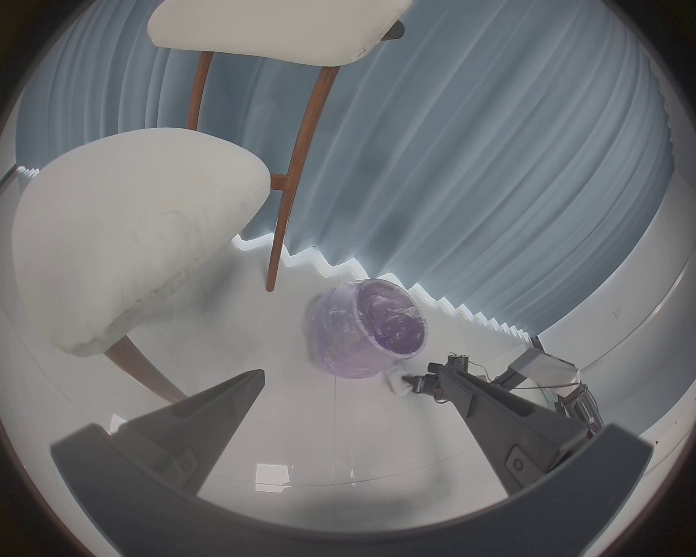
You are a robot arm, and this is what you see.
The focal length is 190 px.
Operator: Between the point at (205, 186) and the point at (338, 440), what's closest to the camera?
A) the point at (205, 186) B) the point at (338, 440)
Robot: A
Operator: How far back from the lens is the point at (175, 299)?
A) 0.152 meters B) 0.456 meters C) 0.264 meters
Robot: B
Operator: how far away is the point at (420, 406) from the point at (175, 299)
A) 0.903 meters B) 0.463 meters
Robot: A
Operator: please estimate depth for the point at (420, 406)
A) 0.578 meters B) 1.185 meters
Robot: A
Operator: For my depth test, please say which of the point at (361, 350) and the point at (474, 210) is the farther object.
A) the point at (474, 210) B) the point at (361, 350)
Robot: A
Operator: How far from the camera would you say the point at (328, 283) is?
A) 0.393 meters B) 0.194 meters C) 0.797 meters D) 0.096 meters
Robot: C
